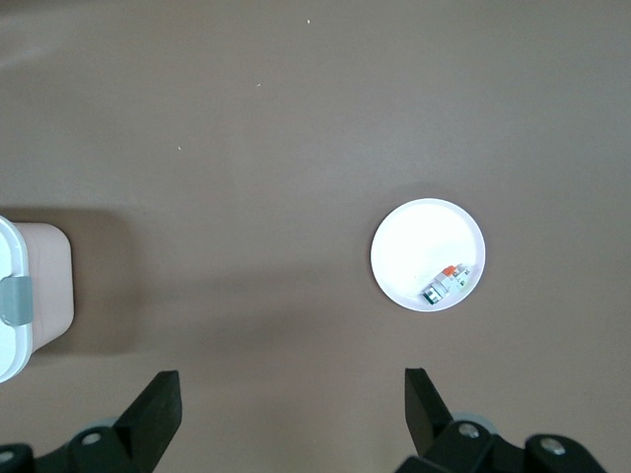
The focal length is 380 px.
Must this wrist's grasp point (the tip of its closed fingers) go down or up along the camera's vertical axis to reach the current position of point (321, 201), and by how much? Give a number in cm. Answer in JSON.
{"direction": "up", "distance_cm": 12.0}

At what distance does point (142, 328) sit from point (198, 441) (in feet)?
0.739

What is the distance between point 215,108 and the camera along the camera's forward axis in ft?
2.062

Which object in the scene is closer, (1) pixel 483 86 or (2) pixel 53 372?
(1) pixel 483 86

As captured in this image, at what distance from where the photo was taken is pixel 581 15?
0.598 m

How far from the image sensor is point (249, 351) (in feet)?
2.154

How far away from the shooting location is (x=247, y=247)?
64.4 centimetres

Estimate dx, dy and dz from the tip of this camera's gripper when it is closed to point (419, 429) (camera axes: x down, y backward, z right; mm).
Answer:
(5, 35, 45)

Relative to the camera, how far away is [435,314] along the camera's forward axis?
64.1cm

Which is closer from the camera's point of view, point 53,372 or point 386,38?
point 386,38

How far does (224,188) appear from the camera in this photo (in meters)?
0.638

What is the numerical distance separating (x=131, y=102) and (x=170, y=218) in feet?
0.663

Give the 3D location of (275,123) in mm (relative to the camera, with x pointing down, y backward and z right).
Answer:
(-188, -627, -70)

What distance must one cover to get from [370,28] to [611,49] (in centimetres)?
38.3

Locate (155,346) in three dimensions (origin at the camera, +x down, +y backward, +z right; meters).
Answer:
(0.189, -0.662, -0.284)

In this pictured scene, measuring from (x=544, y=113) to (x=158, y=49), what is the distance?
640 mm

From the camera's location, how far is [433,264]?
63.0cm

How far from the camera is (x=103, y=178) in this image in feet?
2.112

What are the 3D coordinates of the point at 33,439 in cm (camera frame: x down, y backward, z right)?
(36.2, -68.1, -51.2)

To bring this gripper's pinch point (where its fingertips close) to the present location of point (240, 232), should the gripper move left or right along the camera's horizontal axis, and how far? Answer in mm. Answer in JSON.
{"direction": "left", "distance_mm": 120}

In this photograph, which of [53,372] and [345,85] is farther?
[53,372]

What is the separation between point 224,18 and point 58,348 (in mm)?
635

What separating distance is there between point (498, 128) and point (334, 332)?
0.431 meters

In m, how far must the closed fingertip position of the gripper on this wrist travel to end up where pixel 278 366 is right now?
0.522

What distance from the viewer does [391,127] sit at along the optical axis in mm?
621
